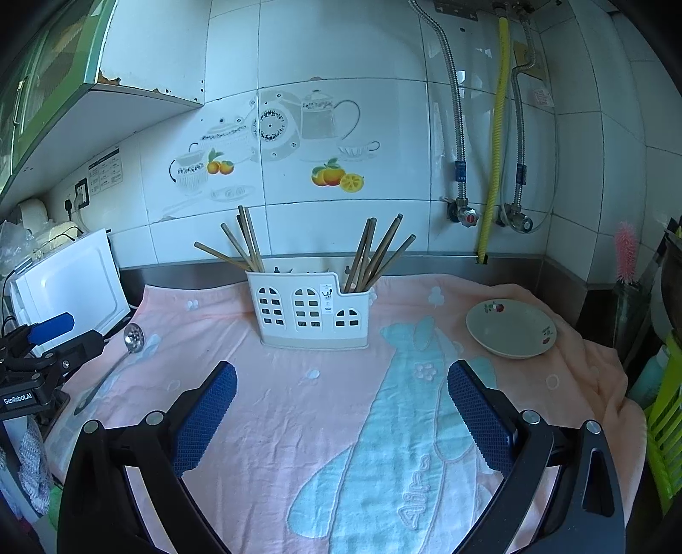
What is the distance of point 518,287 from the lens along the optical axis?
48.1cm

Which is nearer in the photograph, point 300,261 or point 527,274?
point 300,261

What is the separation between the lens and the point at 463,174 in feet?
1.353

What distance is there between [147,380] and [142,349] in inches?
4.44

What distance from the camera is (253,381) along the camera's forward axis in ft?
1.220

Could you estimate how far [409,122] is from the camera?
410 millimetres

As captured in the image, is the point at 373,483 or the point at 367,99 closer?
the point at 373,483

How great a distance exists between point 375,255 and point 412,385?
0.195 m

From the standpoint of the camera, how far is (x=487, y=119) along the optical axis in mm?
386

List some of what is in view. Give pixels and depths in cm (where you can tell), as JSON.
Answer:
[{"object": "white appliance", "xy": [68, 284]}, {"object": "white utensil caddy", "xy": [311, 311], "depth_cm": 40.6}, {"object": "slotted metal spoon", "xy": [133, 336], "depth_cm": 41.9}, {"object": "small flowered dish", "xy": [510, 327], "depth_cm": 42.9}]

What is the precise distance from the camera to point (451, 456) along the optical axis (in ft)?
0.793

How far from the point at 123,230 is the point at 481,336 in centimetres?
88.7

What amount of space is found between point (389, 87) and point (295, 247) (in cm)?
38.1

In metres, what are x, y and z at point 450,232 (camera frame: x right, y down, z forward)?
(0.230, -0.120, 0.503)

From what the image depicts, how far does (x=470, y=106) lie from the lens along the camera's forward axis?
0.378 metres

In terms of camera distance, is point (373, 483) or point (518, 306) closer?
point (373, 483)

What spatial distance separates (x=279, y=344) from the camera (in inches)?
17.53

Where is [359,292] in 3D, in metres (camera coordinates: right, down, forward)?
(0.029, 0.004, 0.393)
